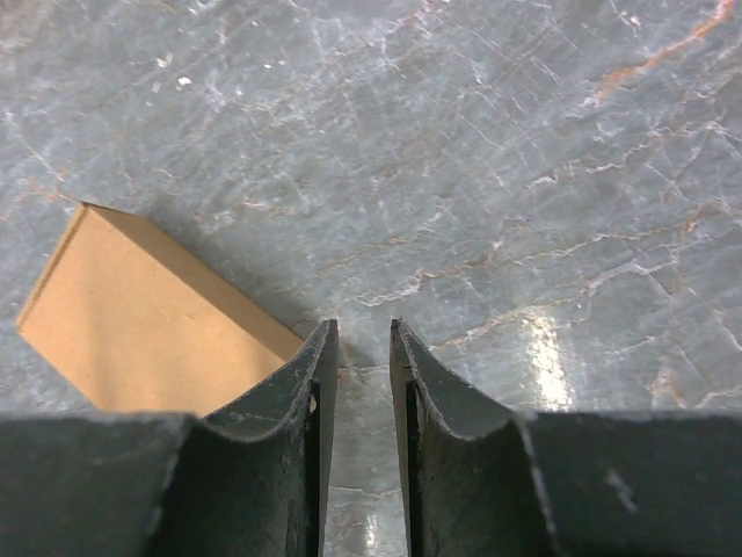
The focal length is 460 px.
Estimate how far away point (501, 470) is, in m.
0.040
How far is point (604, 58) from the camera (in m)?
0.245
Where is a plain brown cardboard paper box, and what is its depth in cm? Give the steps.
Position in the image: (145, 330)
Edges: (91, 402), (201, 262)
Size in pixels = √((201 - 91)² + (402 - 262)²) = 178 px
Actual size ≈ 10.0 cm
Distance from the camera = focal length × actual size / size in pixels = 460 × 10.0 / 178 = 25.8 cm
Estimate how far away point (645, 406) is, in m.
0.231
